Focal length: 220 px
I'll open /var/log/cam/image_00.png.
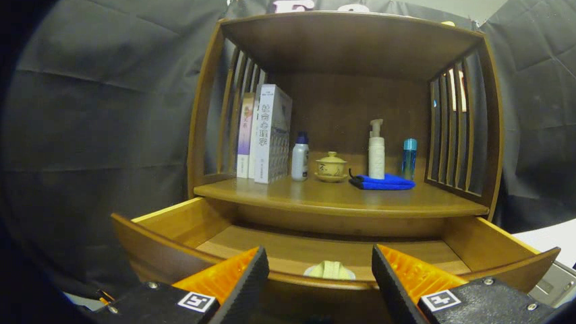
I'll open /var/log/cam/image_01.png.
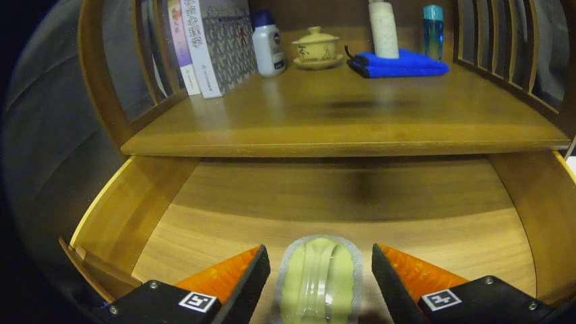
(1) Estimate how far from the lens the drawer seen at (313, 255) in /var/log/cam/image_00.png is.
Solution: 35.0 cm
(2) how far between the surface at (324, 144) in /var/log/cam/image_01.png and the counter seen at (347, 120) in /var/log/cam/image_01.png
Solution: 4.3 cm
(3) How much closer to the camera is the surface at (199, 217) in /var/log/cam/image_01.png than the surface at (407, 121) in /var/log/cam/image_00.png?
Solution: 33.5 cm
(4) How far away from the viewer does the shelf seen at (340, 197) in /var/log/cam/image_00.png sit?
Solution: 38.7 cm
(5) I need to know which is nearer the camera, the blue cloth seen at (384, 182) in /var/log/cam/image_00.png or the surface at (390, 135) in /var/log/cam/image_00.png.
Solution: the blue cloth seen at (384, 182) in /var/log/cam/image_00.png
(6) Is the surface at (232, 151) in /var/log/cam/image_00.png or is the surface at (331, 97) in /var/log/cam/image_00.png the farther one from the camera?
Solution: the surface at (331, 97) in /var/log/cam/image_00.png
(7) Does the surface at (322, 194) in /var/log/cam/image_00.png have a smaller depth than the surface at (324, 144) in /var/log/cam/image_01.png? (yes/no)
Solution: no
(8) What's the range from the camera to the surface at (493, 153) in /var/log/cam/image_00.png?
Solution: 25.4 cm
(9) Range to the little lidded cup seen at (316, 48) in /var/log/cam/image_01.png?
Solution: 30.6 cm
